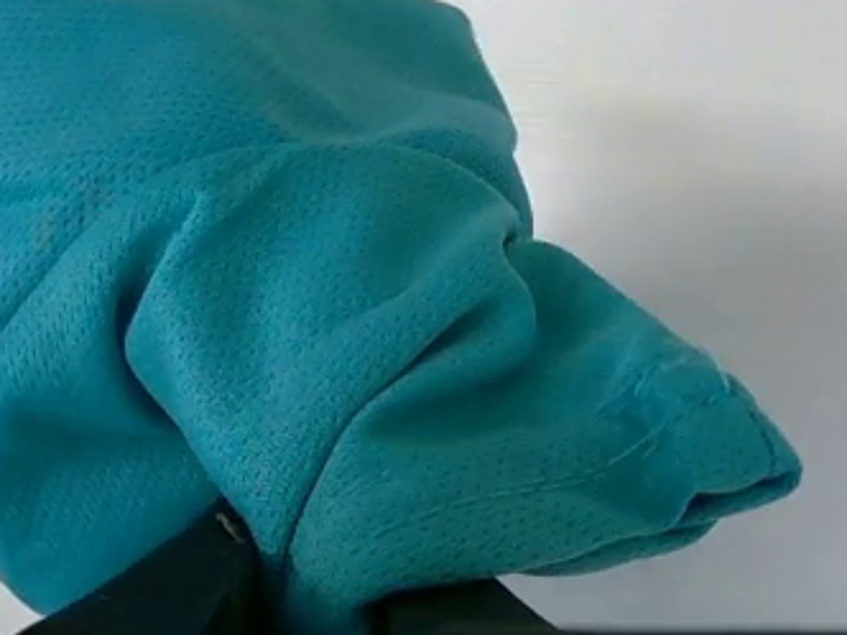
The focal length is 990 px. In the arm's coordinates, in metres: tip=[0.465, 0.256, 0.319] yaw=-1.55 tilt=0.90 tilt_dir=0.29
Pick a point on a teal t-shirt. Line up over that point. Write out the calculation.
Teal t-shirt: pixel (248, 309)
Where the gripper would land: (567, 355)
Error right in the picture ~ 0.006 m, after correcting for the viewing angle (in raw pixels, the point is left of the landing spot)
Error up in the picture ~ 0.021 m
Picture right, in the arm's axes = (cos(yaw), sin(yaw)) = (cos(-1.55), sin(-1.55)) = (0.021, -1.000)
Picture up, in the arm's axes = (-sin(yaw), cos(yaw)) = (1.000, 0.021)
Move = error right * picture right + error up * picture up = 0.006 * (0.021, -1.000) + 0.021 * (1.000, 0.021) = (0.021, -0.006) m
Target = tip + move = (0.465, 0.256) + (0.021, -0.006) = (0.486, 0.250) m
Distance to move = sqrt(0.021**2 + (-0.006)**2) = 0.022 m
Lined up before moving (within 0.02 m)? 0.022 >= 0.02, so no
